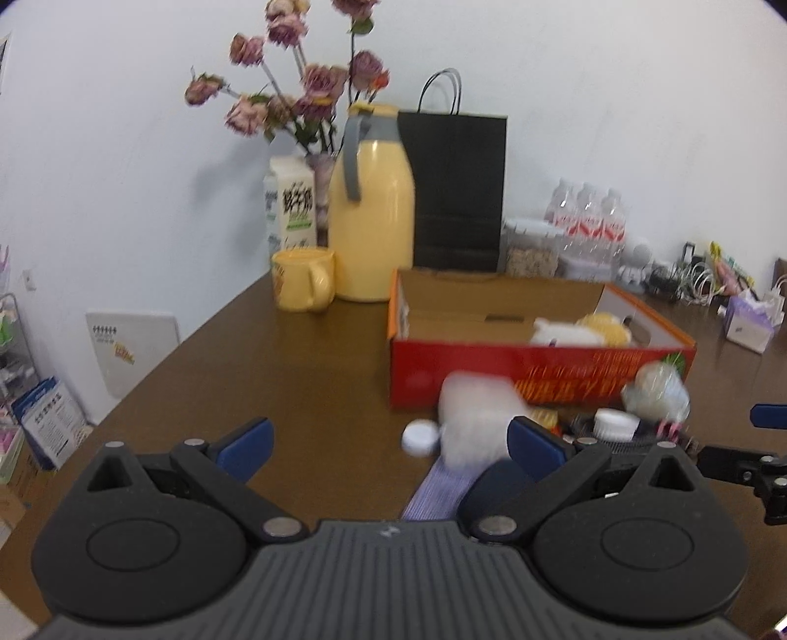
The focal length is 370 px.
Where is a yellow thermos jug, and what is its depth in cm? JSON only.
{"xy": [373, 187], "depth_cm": 51.3}
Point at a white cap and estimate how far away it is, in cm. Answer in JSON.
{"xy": [422, 434], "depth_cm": 28.0}
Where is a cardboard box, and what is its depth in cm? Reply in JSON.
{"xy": [449, 321], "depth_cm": 51.4}
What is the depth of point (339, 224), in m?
0.55
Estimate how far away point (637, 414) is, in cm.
26.9
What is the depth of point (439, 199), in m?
0.66
